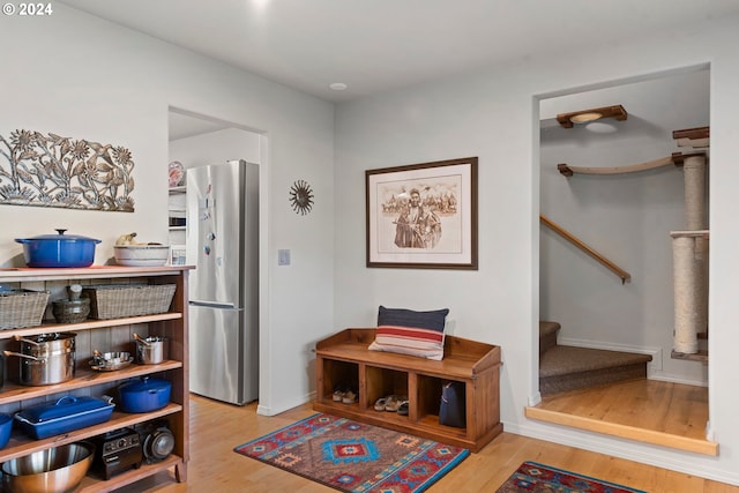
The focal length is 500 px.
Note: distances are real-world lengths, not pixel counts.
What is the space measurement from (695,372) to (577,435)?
1.58m

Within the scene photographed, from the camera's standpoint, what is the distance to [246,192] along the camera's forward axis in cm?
409

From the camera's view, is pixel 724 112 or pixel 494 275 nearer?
pixel 724 112

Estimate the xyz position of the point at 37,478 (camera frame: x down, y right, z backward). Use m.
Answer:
(1.00, -1.43, -2.15)

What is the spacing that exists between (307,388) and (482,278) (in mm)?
1743

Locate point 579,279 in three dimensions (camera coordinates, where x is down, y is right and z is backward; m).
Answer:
(0.31, 1.95, -4.63)

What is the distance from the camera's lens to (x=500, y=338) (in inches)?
138

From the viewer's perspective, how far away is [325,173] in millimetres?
4309

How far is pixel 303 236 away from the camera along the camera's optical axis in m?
4.09

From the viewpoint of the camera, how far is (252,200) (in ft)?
13.6

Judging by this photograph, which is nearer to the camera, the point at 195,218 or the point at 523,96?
the point at 523,96

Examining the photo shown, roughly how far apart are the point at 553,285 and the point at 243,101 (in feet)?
10.7

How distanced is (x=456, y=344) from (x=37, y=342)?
259 centimetres

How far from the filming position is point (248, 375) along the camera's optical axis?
4102mm

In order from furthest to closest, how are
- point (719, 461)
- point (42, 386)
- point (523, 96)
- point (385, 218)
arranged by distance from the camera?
1. point (385, 218)
2. point (523, 96)
3. point (719, 461)
4. point (42, 386)

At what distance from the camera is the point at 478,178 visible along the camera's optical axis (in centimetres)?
361

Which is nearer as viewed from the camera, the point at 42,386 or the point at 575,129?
the point at 42,386

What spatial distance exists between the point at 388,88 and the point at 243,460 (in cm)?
288

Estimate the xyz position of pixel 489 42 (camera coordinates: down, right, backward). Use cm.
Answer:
(-128, 75, -312)

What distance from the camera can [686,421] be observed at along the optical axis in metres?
3.11

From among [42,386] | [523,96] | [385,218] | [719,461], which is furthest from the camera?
[385,218]

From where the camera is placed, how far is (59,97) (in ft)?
8.41

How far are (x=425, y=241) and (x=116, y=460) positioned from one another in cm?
245
